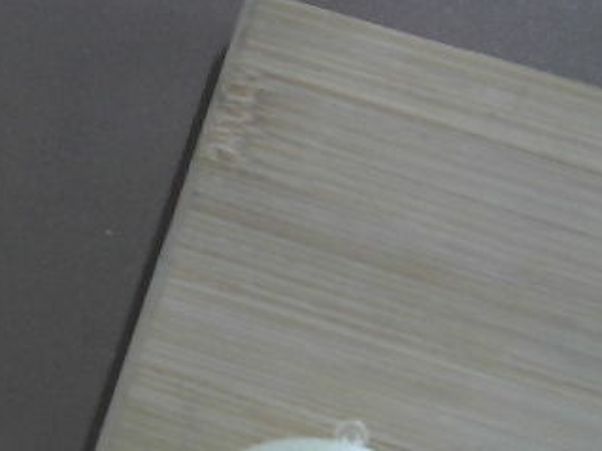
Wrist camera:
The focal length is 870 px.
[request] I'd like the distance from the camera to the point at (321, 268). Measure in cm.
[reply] About 18.5 cm.
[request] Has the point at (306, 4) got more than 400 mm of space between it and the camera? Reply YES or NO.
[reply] NO.
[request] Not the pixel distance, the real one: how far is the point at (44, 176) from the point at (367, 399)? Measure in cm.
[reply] About 8.9 cm.
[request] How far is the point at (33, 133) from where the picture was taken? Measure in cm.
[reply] About 20.0 cm.
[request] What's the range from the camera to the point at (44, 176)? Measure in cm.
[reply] About 19.8 cm.
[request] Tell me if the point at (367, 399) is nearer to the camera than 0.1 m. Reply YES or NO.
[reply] NO.
